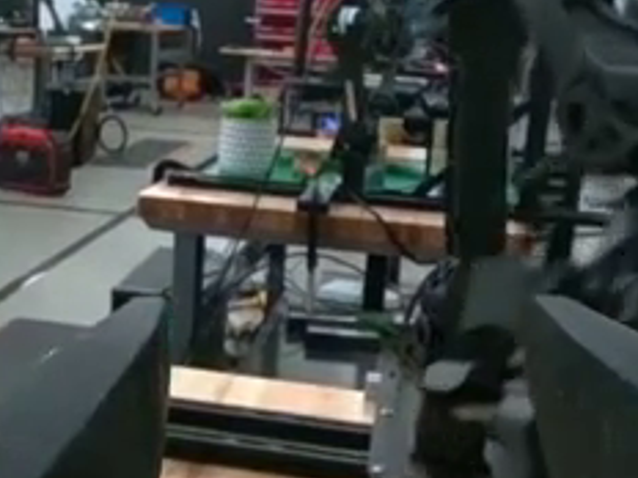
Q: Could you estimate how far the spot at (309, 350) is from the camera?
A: 265 centimeters
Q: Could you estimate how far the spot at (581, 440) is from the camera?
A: 9 centimeters
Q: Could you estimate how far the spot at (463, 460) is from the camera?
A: 71 centimeters
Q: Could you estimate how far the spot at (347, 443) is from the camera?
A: 76 centimeters
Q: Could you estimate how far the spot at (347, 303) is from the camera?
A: 272 centimeters
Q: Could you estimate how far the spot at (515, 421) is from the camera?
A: 43 centimeters
